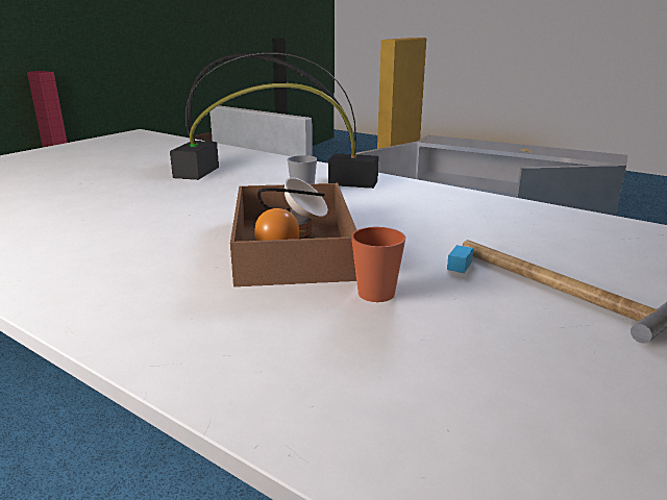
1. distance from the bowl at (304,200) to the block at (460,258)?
33.6 cm
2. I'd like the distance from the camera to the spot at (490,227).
111.2 cm
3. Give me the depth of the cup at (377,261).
79.0 cm
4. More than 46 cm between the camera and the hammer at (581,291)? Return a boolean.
true
